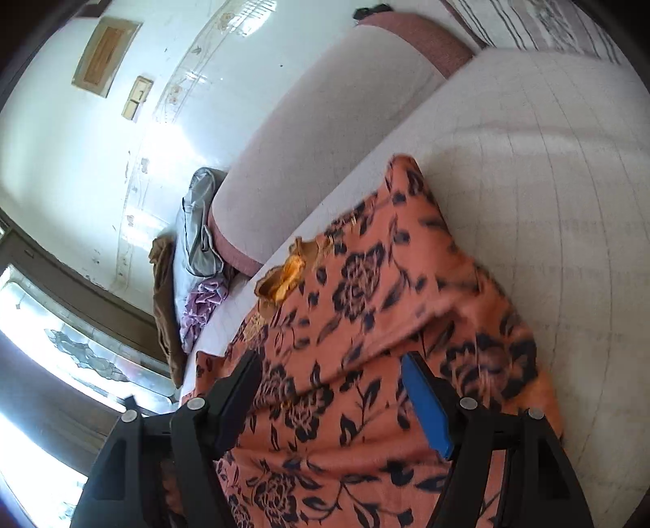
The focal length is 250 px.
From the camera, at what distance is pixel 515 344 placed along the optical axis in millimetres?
100

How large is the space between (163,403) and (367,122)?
1.46 meters

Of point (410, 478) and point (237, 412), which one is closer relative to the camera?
point (237, 412)

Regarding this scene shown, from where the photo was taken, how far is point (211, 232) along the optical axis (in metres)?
0.64

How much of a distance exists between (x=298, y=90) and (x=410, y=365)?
567 millimetres

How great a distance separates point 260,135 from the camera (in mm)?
493

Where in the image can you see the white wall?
(61, 128)

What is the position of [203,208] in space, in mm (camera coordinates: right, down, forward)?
(-391, -237, 681)

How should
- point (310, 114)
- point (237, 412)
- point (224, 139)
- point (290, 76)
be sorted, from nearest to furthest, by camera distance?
point (237, 412), point (310, 114), point (290, 76), point (224, 139)

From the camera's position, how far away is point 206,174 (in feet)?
2.45

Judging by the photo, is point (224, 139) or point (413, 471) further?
point (224, 139)

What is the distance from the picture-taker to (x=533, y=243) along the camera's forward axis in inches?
4.82

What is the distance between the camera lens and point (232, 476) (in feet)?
0.81

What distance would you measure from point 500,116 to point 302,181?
0.41 meters

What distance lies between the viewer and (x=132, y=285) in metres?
1.13

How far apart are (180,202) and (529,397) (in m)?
1.08

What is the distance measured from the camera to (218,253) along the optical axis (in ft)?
2.19

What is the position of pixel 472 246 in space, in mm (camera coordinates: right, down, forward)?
(108, -29, 165)
